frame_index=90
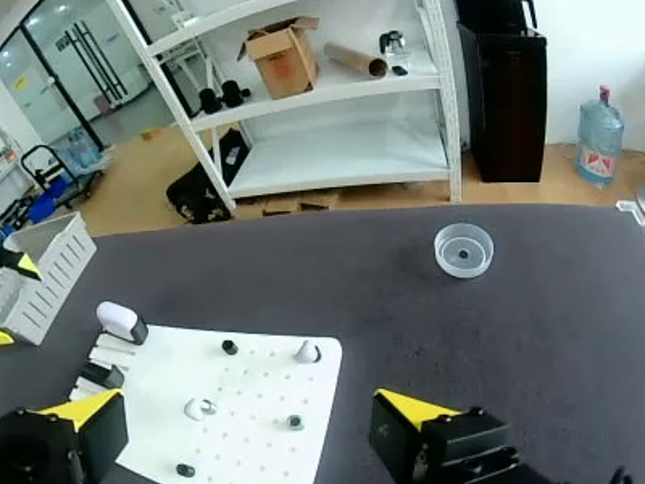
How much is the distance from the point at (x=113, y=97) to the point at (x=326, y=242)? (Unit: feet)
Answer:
About 13.3 feet.
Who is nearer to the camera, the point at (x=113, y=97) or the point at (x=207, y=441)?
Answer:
The point at (x=207, y=441).
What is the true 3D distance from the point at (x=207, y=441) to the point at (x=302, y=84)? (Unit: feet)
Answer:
About 4.1 feet.
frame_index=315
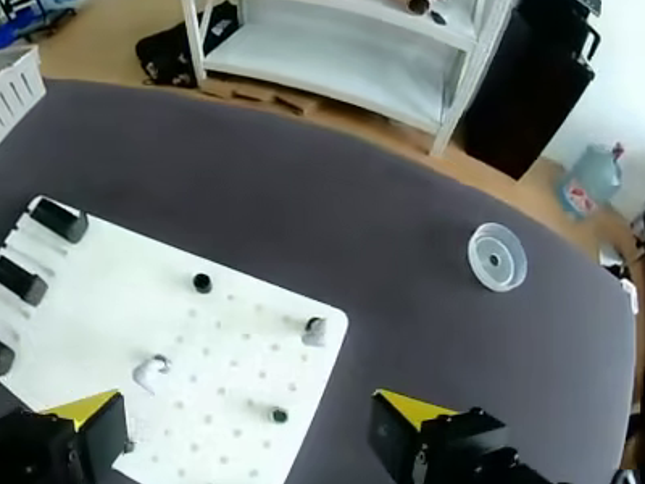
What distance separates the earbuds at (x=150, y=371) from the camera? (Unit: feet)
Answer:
About 0.5 feet.
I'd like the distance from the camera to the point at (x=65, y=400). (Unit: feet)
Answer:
About 0.5 feet.
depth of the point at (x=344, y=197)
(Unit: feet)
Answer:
About 0.9 feet.
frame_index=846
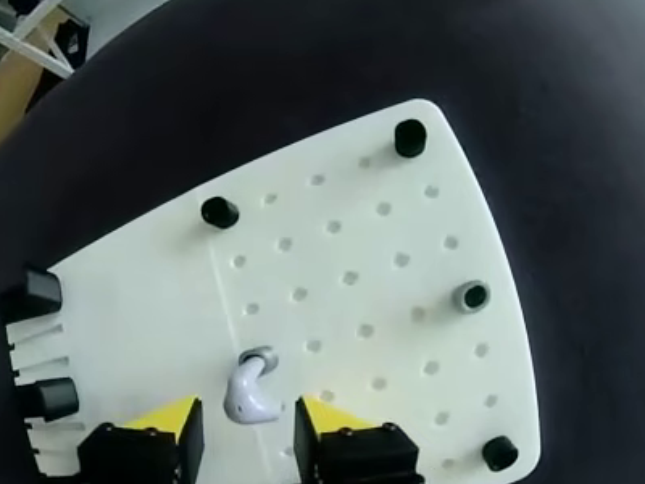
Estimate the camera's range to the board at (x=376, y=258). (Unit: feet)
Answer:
About 0.4 feet.
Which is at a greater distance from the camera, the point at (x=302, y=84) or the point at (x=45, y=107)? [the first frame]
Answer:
The point at (x=45, y=107).
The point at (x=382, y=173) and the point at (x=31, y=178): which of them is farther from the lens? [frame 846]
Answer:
The point at (x=31, y=178).
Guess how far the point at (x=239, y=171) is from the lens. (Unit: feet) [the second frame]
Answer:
About 0.9 feet.
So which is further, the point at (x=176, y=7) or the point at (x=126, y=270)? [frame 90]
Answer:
The point at (x=176, y=7).
